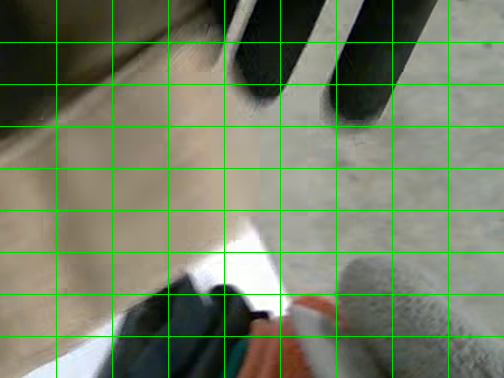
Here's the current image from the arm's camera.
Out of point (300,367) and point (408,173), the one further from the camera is point (408,173).
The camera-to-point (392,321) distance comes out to 25.2 centimeters.
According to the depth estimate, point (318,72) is 57.2 centimeters from the camera.
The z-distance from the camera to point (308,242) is 62.6 centimeters.
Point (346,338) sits 26.2 centimeters from the camera.
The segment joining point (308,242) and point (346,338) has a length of 36.5 centimeters.
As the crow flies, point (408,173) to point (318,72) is 12.7 centimeters.
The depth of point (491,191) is 58.2 centimeters.
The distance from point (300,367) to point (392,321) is 4.3 centimeters.
